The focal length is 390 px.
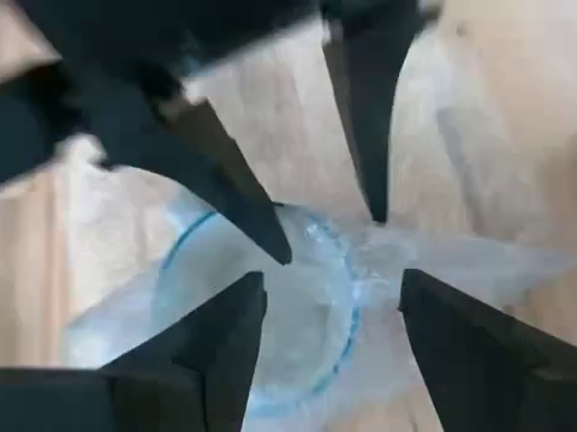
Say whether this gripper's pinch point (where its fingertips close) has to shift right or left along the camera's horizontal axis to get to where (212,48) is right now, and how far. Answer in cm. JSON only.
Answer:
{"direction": "left", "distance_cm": 3.6}

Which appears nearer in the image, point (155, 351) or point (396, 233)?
point (155, 351)

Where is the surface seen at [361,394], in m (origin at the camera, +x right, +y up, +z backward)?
(0.045, -0.111, -0.239)

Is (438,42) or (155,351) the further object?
(438,42)

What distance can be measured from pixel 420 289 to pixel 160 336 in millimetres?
58

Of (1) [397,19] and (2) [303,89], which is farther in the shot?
(2) [303,89]

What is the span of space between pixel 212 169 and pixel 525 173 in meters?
0.221

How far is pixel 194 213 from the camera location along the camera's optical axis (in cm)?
28.5

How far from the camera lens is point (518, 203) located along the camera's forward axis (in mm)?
255

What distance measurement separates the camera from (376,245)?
261mm

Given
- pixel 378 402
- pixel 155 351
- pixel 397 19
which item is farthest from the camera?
pixel 378 402

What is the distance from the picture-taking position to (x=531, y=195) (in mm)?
255

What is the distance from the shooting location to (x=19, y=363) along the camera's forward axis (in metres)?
0.273

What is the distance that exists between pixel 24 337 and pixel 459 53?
38.1 cm

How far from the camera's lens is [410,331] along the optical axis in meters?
0.098

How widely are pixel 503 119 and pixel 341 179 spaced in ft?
0.399

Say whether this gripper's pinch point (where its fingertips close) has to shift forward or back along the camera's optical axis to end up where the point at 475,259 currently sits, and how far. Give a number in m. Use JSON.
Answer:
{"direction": "forward", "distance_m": 0.141}

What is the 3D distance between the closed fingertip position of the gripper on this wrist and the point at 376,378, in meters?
0.161

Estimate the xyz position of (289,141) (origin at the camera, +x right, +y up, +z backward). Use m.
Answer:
(0.001, 0.056, -0.290)

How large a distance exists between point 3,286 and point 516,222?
14.51 inches

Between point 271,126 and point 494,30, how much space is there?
18.4 centimetres

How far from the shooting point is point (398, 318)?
24.7 cm

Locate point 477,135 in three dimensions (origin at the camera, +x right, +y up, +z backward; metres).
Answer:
(0.134, 0.057, -0.271)

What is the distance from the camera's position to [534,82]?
275 mm

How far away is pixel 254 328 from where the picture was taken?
0.090 metres

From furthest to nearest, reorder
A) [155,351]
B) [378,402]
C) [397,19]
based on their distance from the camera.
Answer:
[378,402] → [397,19] → [155,351]

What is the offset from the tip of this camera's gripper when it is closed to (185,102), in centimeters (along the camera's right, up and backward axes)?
(-4.9, 5.9, -2.9)
